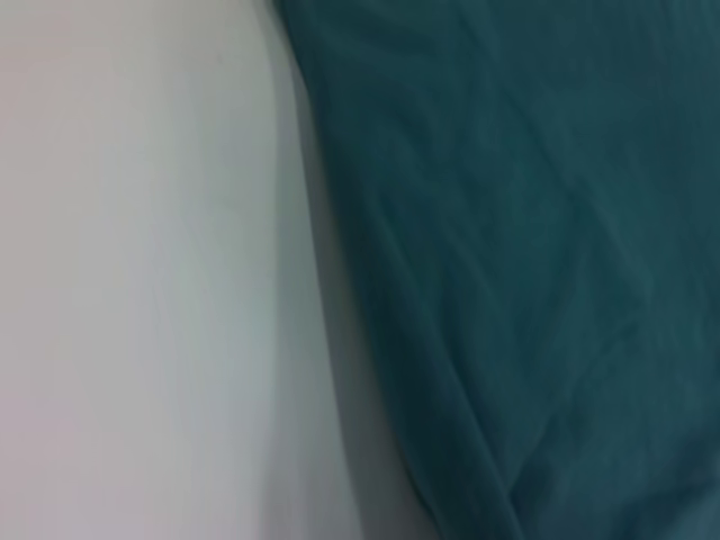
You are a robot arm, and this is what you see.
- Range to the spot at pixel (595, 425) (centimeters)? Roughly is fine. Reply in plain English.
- Measured from the camera, the spot at pixel (595, 425) is 24 cm away.
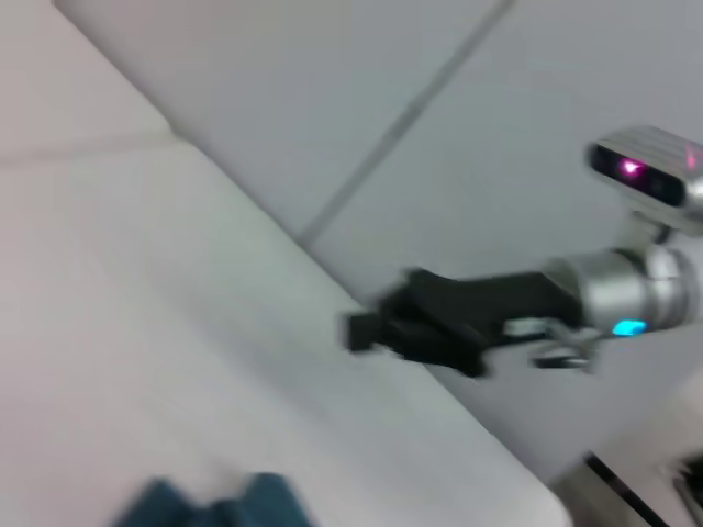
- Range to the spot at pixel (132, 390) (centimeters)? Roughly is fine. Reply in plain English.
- Measured from the camera, the spot at pixel (132, 390) is 43 cm away.
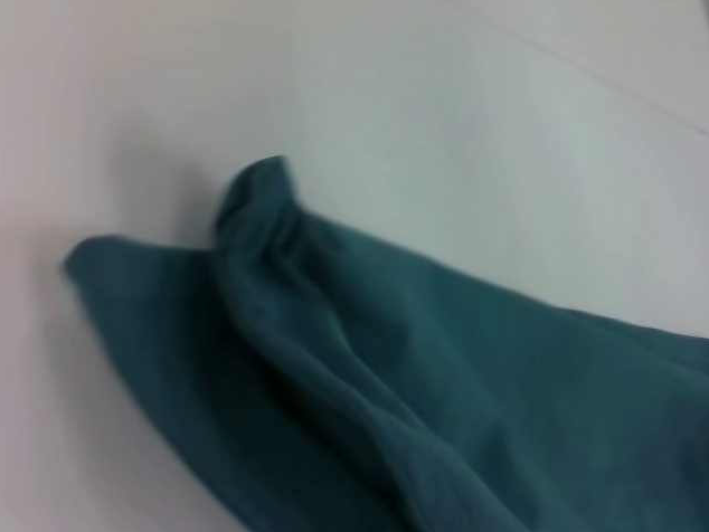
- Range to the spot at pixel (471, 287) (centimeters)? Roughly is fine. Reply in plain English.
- Measured from the camera, the spot at pixel (471, 287) is 37 cm away.
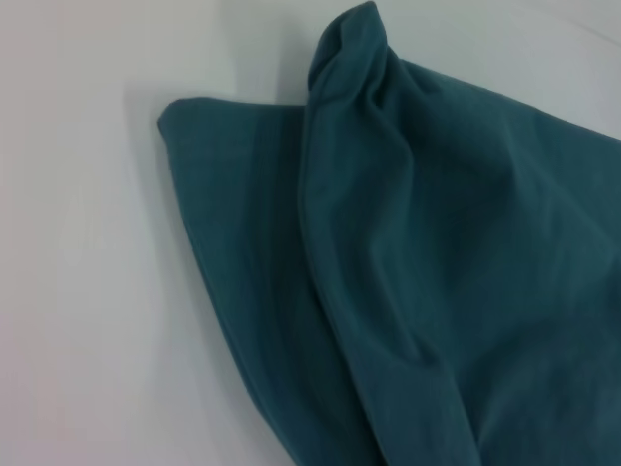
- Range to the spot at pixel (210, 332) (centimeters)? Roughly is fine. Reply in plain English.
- Measured from the camera, the spot at pixel (210, 332) is 20 cm away.
